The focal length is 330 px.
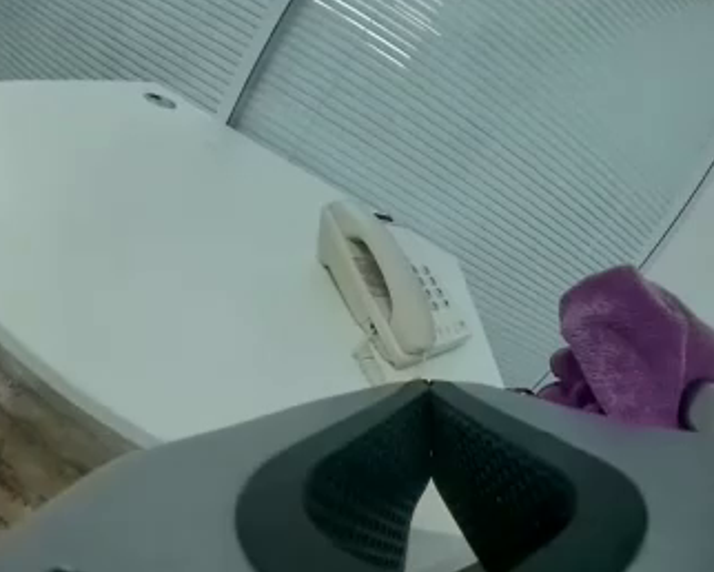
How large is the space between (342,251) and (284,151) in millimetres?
434

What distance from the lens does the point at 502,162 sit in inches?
25.78

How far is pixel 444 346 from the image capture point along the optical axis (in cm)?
40.0

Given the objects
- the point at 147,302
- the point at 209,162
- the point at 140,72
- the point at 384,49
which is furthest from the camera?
the point at 140,72

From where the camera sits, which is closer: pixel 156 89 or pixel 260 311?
pixel 260 311

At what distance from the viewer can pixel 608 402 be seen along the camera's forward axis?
119 mm

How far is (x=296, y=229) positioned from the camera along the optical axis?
1.631 feet

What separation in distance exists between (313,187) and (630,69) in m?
0.773

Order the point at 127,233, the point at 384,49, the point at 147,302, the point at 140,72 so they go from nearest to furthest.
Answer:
the point at 147,302 < the point at 127,233 < the point at 384,49 < the point at 140,72

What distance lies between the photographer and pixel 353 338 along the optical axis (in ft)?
1.219

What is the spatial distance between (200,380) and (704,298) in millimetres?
1185

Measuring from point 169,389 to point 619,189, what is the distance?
36.03 inches

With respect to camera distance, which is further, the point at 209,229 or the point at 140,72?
the point at 140,72

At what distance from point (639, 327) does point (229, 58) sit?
816 mm

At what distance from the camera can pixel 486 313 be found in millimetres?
852

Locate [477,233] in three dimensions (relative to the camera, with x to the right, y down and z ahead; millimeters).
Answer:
(283, -118, 746)

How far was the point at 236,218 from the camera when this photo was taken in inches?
17.28

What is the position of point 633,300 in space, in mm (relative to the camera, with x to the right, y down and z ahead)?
(108, 11, 107)

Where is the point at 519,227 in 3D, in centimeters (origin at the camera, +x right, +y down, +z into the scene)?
(38.5, -13.2, 72.3)

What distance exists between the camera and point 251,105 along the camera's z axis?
0.675 meters

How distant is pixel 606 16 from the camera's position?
443mm

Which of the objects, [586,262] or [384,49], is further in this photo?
[586,262]

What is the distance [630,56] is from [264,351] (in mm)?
900
